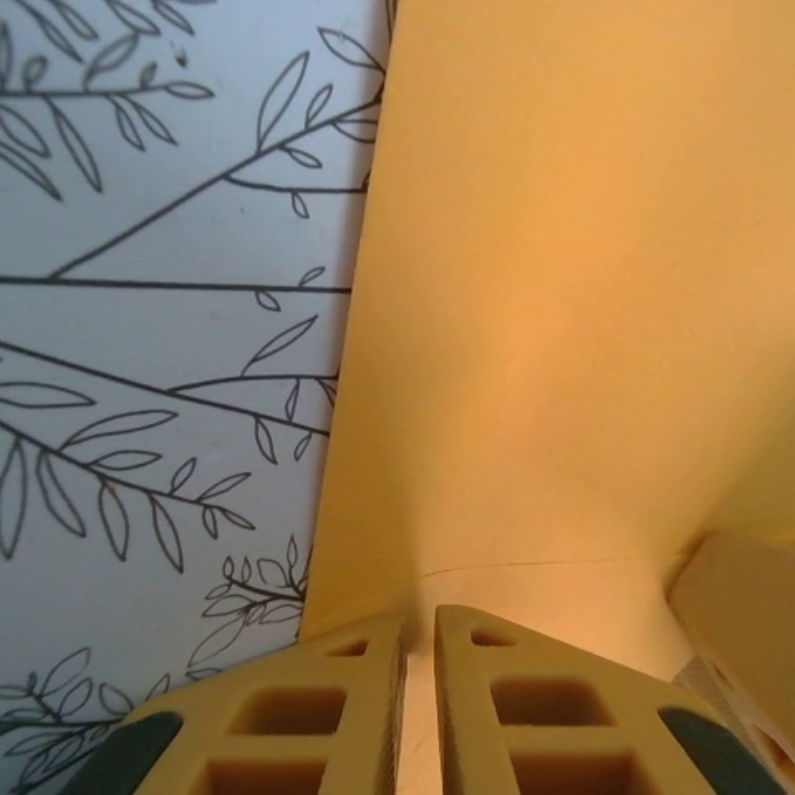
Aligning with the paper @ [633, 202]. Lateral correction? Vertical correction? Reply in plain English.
Needs 2.9cm right and 5.8cm up to point at the paper @ [633, 202].
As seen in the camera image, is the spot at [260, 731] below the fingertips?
Yes.
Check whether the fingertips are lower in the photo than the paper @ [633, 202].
Yes.
